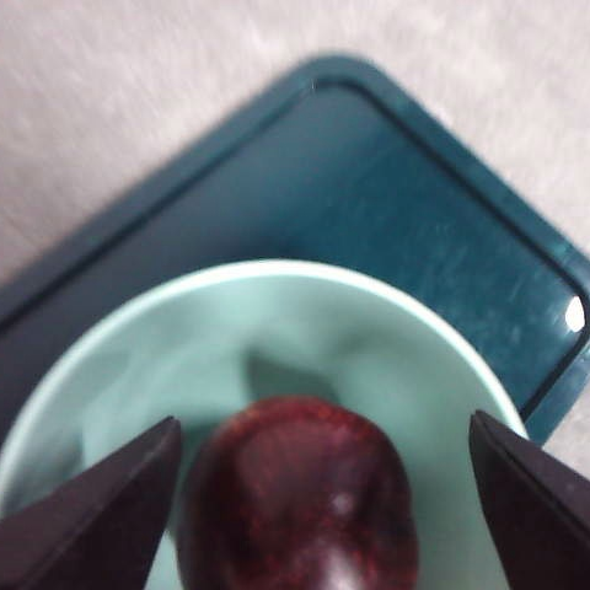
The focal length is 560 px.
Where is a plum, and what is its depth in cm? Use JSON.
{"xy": [300, 498], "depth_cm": 11.7}
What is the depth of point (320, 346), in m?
0.167
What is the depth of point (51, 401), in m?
0.122
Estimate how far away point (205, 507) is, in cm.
12.2
